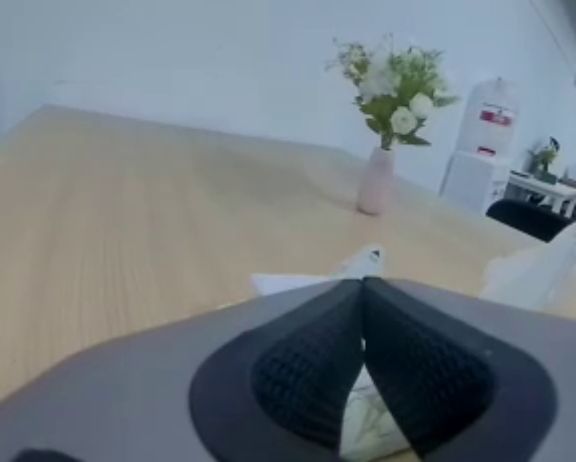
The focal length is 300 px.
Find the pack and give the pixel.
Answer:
(372, 420)

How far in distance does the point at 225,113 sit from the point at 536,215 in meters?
1.06

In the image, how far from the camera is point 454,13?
1.07 meters

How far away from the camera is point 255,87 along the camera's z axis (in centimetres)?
88.9

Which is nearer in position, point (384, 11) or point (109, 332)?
point (109, 332)

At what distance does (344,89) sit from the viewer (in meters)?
1.03

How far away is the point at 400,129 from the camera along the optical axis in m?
0.40

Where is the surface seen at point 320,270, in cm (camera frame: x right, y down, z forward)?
(3.6, 4.5, 35.7)

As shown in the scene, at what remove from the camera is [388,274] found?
1.217 ft

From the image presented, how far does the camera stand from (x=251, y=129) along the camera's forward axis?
0.96 m

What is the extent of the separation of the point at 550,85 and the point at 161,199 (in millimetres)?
3199

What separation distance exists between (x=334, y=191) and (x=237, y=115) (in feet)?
1.56

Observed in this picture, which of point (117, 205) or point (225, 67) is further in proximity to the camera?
point (225, 67)

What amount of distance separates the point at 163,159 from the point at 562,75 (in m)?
3.52

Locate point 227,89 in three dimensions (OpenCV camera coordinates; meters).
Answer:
(-0.198, -0.414, 0.859)

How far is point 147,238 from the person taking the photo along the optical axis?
1.096ft

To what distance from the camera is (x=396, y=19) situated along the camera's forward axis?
0.96m

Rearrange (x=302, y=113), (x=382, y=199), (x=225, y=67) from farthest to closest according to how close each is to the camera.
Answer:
(x=302, y=113)
(x=225, y=67)
(x=382, y=199)
